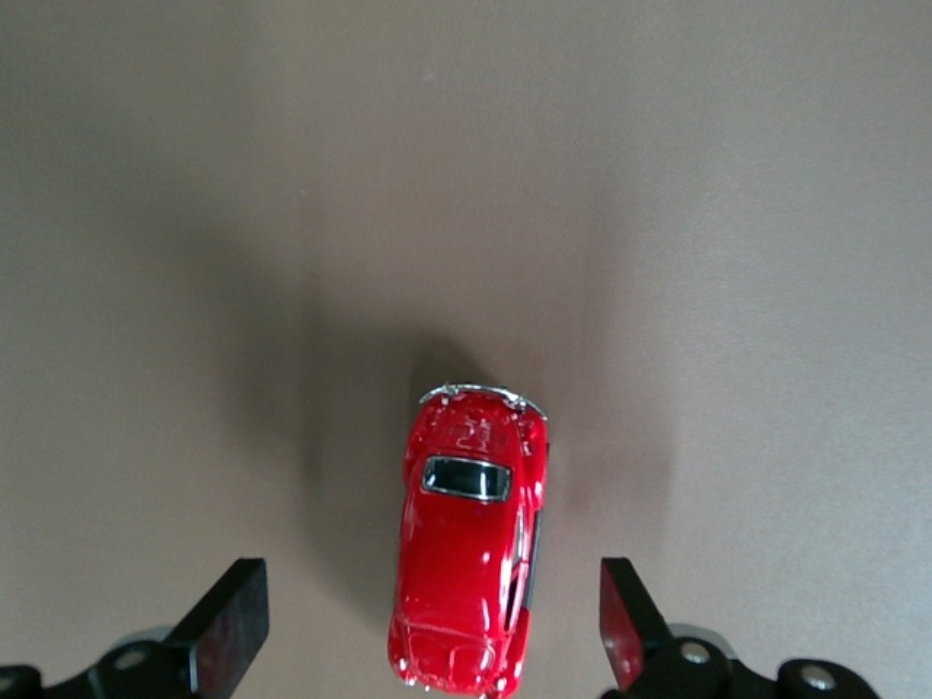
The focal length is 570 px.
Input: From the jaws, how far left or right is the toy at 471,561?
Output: Right: 11 mm.
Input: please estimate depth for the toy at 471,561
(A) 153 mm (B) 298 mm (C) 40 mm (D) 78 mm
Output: A
